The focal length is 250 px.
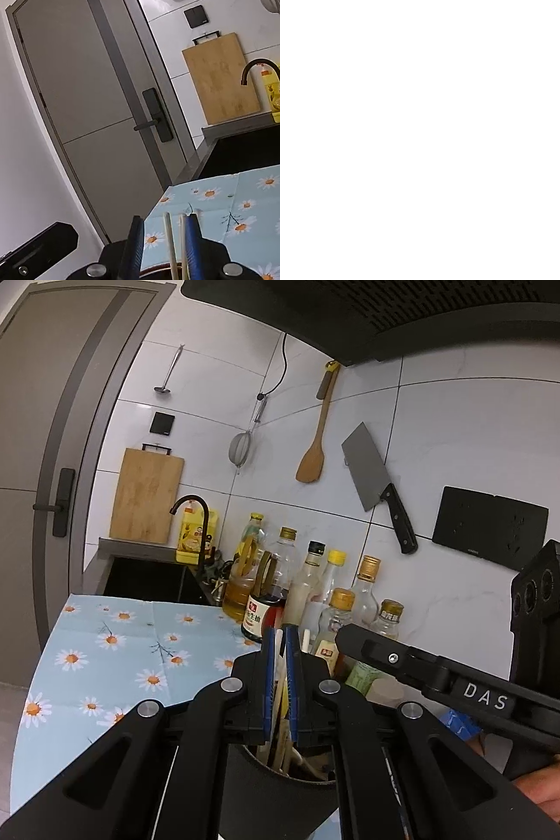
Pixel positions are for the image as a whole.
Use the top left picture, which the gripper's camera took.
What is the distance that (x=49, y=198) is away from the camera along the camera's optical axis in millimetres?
1573

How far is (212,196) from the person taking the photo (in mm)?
588

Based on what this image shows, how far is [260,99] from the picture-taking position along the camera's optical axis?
3.222 ft

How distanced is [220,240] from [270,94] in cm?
74.6

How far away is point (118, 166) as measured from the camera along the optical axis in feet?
4.899

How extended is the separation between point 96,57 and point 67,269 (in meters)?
1.366

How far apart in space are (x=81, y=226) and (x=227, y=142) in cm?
123.9

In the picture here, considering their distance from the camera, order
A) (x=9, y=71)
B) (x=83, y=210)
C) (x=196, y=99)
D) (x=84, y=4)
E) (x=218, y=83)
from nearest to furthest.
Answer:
(x=218, y=83), (x=196, y=99), (x=84, y=4), (x=9, y=71), (x=83, y=210)

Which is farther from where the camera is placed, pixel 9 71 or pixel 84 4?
pixel 9 71

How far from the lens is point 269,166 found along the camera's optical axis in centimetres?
63.0

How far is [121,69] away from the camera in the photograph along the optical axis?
4.184 ft

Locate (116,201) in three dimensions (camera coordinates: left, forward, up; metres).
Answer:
(0.154, 1.597, -0.398)

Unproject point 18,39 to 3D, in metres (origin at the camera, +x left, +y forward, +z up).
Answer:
(0.859, 1.512, 0.715)

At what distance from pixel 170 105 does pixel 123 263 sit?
1.159 m

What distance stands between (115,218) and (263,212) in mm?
1354

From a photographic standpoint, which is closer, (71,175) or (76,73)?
(76,73)

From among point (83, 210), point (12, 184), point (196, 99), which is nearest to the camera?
point (196, 99)

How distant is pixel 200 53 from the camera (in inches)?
40.79

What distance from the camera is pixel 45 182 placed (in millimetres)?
1581

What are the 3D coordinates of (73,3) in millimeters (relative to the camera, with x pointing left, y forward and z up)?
(398, 1264, 794)

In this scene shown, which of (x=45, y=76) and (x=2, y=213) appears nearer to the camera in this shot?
(x=2, y=213)

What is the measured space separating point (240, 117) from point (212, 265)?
1060 millimetres

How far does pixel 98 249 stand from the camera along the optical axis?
179.0cm
